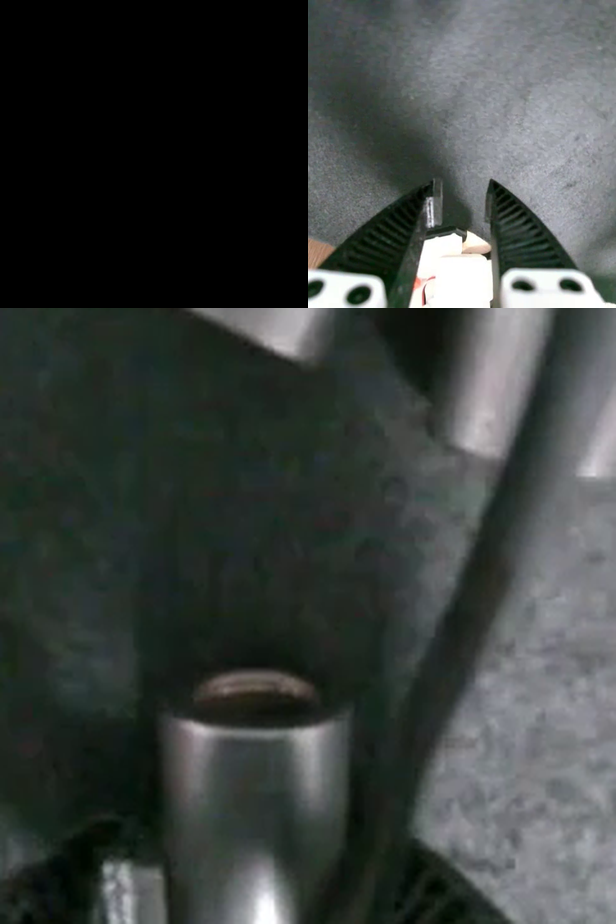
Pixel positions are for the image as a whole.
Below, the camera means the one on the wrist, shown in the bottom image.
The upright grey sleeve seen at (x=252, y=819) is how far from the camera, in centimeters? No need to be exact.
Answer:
about 11 cm
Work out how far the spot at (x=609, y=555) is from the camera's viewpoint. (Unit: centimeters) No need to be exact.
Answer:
about 13 cm
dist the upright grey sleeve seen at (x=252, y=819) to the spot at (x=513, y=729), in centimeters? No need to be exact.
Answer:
about 4 cm
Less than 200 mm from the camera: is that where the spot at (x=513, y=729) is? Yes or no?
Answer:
yes
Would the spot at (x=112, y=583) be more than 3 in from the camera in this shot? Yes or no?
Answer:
yes
